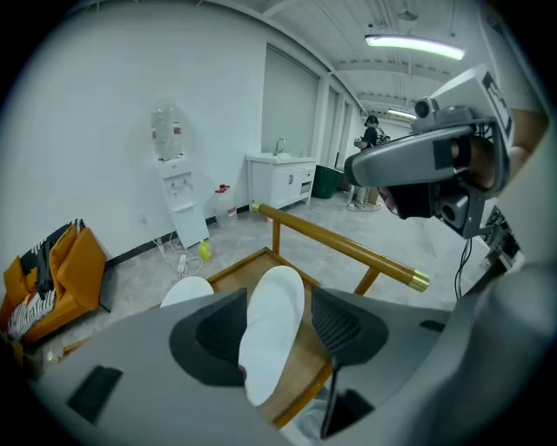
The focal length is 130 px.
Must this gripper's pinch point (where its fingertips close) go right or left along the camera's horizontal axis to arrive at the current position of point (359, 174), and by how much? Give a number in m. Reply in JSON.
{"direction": "right", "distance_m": 0.051}

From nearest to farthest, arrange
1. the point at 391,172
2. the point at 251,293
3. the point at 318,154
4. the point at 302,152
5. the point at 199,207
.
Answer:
the point at 391,172 < the point at 251,293 < the point at 199,207 < the point at 302,152 < the point at 318,154

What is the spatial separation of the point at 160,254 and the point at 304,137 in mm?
2912

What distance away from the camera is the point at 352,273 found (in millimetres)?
1100

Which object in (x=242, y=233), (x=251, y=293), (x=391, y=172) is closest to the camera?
(x=391, y=172)

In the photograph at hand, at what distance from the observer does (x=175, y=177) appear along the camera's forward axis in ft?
2.837

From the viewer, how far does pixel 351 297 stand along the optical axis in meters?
0.066

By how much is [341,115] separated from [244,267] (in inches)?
163.13

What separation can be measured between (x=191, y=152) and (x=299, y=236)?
4.857ft

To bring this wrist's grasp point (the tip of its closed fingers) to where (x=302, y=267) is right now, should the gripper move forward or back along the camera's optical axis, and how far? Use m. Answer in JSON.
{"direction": "forward", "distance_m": 1.030}

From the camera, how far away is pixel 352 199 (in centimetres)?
261.2

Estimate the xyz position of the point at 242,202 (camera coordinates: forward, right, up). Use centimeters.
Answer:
(180.8, -52.3, 30.6)

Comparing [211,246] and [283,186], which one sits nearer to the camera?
[211,246]

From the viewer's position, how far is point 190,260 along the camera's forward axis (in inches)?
41.95

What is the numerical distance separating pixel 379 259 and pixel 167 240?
1762 mm

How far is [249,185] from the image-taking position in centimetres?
170.0

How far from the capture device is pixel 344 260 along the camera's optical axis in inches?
48.30

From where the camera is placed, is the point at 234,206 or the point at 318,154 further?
the point at 318,154

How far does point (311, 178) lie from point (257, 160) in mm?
937

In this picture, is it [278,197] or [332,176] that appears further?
[332,176]

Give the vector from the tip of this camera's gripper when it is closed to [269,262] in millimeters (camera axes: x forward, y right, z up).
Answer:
(228, -34, -49)

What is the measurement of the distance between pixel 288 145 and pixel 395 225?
7.704ft

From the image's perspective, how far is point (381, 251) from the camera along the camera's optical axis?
4.361 ft

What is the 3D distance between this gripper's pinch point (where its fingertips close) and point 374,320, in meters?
0.075

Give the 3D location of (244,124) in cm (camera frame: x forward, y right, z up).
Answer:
(130.6, -41.6, 118.5)

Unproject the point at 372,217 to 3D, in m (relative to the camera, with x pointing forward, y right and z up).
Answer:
(2.027, 1.632, 0.119)

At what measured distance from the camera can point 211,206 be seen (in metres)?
1.493
